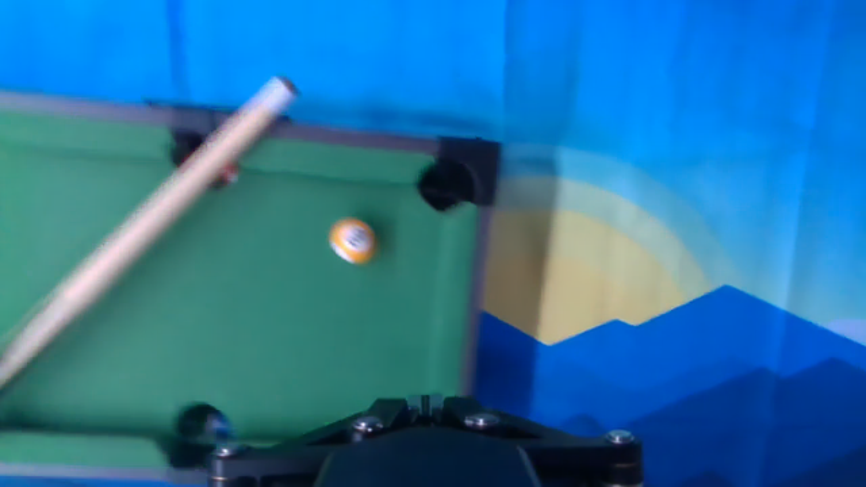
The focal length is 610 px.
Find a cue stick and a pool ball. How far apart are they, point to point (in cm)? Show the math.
Cue stick: pixel (98, 272), depth: about 34.5 cm
Pool ball: pixel (353, 238), depth: about 36.1 cm
Offset across the image: about 14.2 cm
Depth offset = 36.1 - 34.5 = 1.6 cm
Total distance = sqrt(offset across the image^2 + depth offset^2) = sqrt(14.2^2 + 1.6^2) = 14.3 cm
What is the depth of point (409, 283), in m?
0.394
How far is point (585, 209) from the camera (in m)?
0.451
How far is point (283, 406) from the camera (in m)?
0.405
